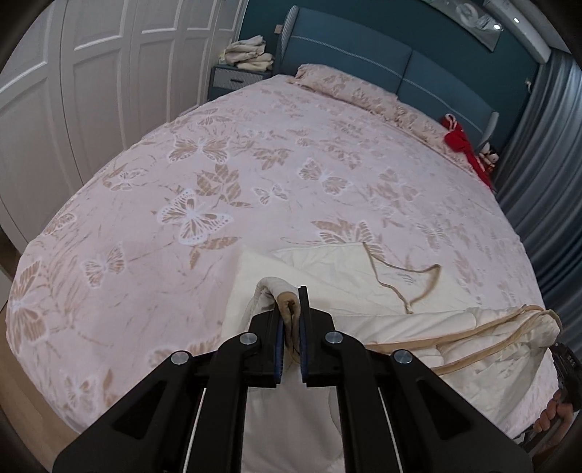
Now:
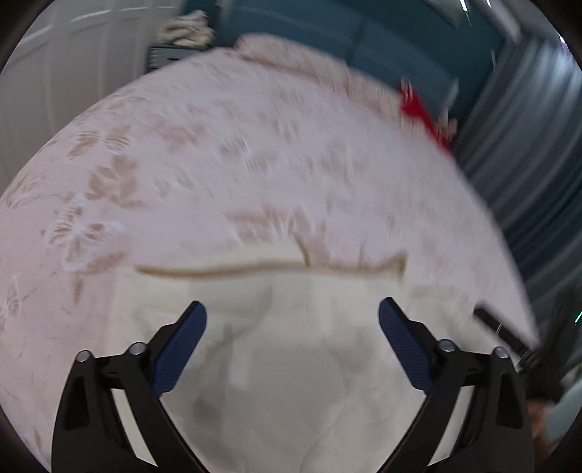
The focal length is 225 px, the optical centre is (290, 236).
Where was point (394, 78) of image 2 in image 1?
[439, 113]
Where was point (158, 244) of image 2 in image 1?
[263, 234]
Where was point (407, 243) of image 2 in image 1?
[445, 258]
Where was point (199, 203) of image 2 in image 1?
[292, 210]
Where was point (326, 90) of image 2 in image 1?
[378, 122]
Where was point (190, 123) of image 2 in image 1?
[274, 146]
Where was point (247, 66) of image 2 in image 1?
[309, 96]
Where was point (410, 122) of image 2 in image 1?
[454, 156]
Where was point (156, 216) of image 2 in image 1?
[260, 215]
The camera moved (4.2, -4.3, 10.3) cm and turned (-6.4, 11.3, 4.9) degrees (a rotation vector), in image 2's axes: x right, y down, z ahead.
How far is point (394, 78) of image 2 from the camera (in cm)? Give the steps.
In image 1: (439, 113)
Lens distortion: too large to triangulate
Depth by eye ≈ 122.3 cm
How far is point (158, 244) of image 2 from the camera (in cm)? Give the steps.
In image 1: (263, 234)
Lens distortion: too large to triangulate
Depth by eye ≈ 22.6 cm
